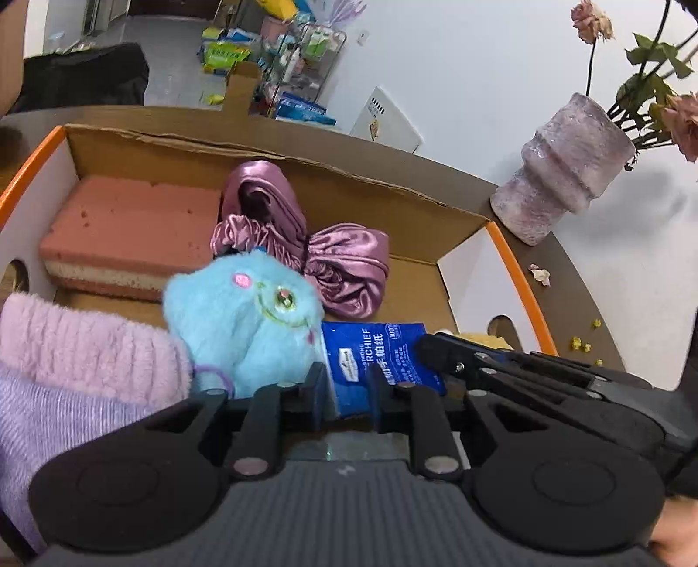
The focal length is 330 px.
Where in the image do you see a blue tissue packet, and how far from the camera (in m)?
(375, 353), 0.179 m

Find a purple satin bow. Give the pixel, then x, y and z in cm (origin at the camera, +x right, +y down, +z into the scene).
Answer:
(315, 243), at (-2.0, -2.9, 19.7)

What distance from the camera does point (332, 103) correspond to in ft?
4.895

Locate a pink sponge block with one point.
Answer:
(131, 227)

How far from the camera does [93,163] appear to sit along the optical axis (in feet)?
0.470

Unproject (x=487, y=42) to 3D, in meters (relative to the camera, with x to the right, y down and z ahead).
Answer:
(0.408, -0.721, 0.675)

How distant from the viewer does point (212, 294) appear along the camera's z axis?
13.8 centimetres

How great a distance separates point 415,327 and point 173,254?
15.2 cm

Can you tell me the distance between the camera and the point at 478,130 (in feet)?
2.485

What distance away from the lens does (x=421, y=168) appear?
0.429 m

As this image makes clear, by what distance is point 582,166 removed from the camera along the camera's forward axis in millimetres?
327

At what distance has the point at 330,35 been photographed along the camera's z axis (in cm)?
133.3

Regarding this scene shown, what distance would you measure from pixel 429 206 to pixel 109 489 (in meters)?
0.244

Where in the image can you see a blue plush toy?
(244, 322)

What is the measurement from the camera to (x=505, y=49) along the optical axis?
2.066 ft

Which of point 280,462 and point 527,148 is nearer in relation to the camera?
point 280,462

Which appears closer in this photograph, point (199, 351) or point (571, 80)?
point (199, 351)

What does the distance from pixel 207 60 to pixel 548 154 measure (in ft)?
8.055

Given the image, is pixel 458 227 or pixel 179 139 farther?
pixel 458 227

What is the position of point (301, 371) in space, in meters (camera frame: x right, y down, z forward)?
(-0.022, 0.037, 0.147)

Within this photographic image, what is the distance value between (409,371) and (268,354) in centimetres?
8.3

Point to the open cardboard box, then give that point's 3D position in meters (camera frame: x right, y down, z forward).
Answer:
(514, 279), at (0.129, -0.009, 0.229)
